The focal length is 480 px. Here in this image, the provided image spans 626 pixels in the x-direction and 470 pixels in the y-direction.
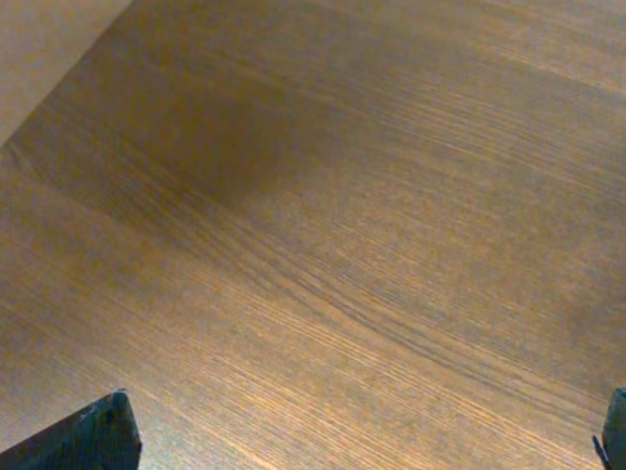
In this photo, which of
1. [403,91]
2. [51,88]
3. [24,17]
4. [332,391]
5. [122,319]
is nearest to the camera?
[332,391]

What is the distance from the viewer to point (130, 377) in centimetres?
36.2

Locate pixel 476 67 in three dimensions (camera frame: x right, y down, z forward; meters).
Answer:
(0.146, -0.150, 0.419)

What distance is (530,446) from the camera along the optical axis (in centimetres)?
28.3

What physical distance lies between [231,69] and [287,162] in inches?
5.03

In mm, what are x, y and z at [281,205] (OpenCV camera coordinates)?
(-24, -23, 398)

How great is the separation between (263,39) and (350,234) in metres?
0.233

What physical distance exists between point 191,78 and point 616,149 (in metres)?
0.385

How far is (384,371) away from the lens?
324 millimetres

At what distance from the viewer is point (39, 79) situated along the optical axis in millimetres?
499

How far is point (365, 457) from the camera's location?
0.995 ft

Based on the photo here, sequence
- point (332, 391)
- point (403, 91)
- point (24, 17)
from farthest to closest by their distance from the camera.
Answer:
point (24, 17), point (403, 91), point (332, 391)

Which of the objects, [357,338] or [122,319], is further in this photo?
[122,319]

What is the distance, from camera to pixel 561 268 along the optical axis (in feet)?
1.070

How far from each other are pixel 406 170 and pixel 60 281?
291 millimetres

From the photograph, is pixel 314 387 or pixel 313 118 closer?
pixel 314 387

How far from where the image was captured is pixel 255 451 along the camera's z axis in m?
0.320

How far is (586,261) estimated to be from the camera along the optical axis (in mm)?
324

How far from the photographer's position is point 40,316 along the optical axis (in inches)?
15.76

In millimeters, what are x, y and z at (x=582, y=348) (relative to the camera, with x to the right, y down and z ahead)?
(180, 76, 300)

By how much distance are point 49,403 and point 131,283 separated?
0.100 meters

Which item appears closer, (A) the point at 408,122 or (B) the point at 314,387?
(B) the point at 314,387

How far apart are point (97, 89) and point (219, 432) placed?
0.351 m
